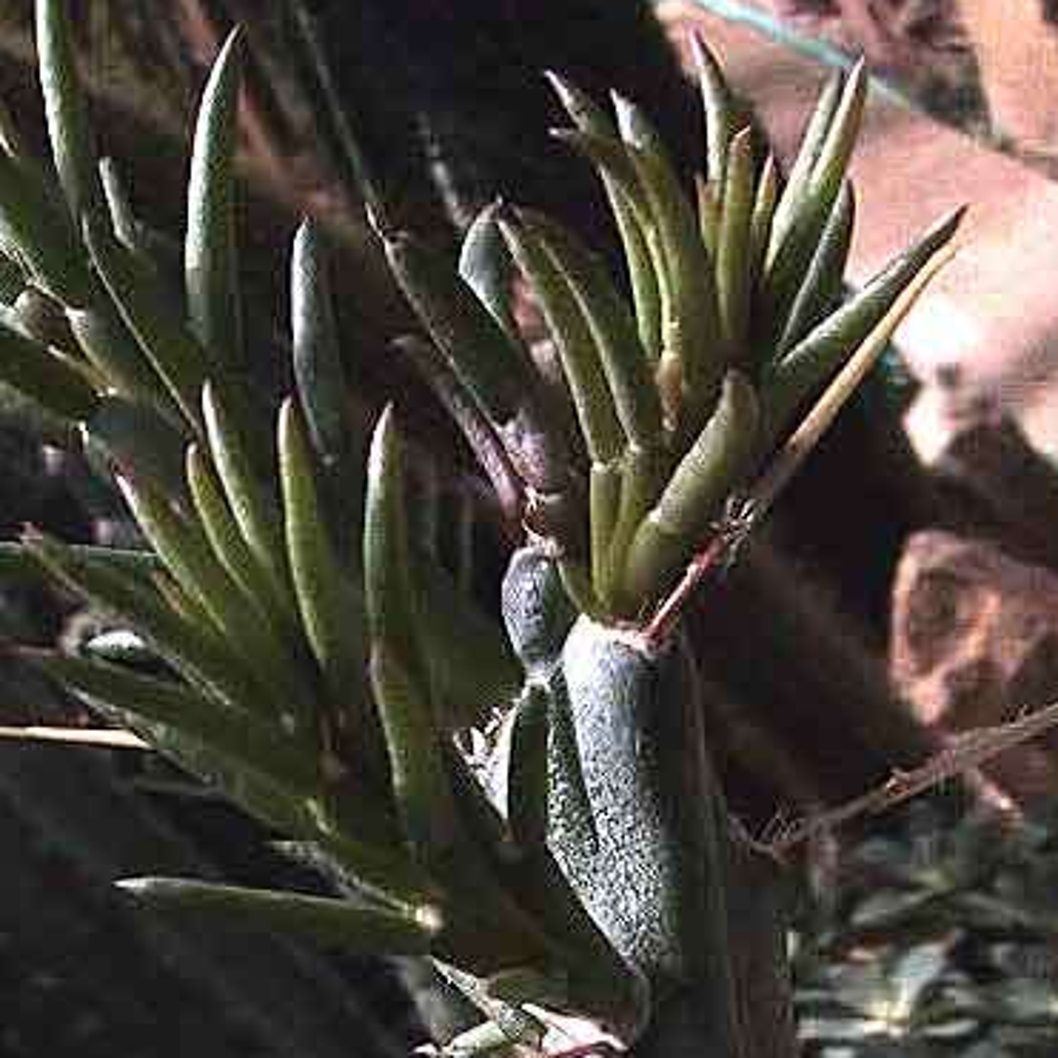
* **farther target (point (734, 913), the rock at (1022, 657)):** The rock at (1022, 657)
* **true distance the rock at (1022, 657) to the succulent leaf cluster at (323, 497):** 89 cm
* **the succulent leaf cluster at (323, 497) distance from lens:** 37 cm
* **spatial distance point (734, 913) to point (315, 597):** 5 cm
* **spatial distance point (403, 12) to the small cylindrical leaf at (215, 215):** 113 cm
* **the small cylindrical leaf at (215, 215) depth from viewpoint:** 37 cm
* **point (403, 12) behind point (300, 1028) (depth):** 60 cm
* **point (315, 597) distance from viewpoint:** 35 cm
